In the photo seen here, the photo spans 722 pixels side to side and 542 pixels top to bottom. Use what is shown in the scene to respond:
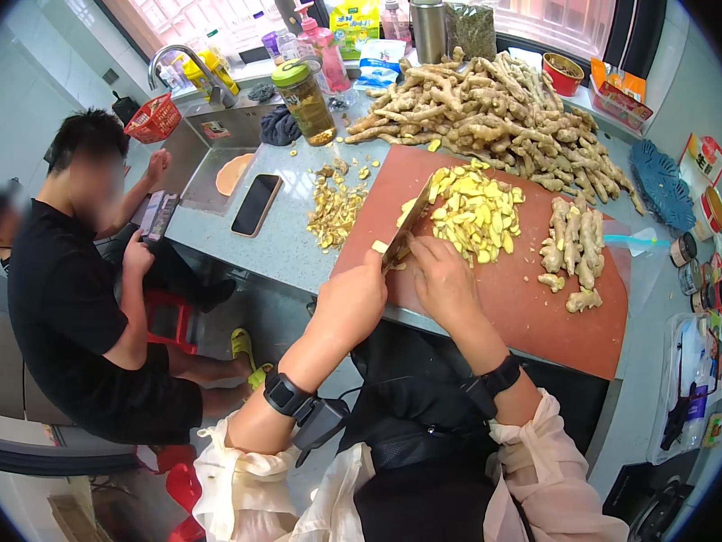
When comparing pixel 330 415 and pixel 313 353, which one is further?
pixel 313 353

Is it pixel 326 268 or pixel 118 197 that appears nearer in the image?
pixel 326 268

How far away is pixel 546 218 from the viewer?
0.401 metres

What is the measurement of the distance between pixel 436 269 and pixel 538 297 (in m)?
0.186

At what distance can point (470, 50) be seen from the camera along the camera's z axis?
0.492m

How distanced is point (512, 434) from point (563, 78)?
2.535 ft

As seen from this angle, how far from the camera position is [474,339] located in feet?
1.071

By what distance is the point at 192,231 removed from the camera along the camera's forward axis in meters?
0.590

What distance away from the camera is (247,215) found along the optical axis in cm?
54.2

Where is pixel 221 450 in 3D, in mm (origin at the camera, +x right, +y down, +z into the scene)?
(-146, 194, 223)

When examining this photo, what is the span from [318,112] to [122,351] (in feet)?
2.174

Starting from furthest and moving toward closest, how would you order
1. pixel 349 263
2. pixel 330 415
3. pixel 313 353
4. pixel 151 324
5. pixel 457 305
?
pixel 151 324 > pixel 349 263 > pixel 457 305 > pixel 313 353 > pixel 330 415

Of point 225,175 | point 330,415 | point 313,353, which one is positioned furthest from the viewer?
point 225,175

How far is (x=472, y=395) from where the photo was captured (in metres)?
0.300

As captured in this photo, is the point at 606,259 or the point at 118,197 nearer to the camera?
the point at 606,259

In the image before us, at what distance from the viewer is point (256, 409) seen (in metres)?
0.256

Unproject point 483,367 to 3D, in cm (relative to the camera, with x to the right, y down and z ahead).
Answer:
(16.0, 12.6, 32.1)

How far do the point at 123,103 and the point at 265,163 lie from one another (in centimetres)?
124.4

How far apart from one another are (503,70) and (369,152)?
1.353 ft

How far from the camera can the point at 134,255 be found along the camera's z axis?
1.728 feet

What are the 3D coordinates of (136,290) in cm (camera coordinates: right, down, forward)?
(-52.8, 4.9, 49.3)

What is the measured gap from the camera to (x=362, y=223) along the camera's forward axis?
1.559 ft

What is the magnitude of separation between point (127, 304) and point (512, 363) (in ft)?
2.419
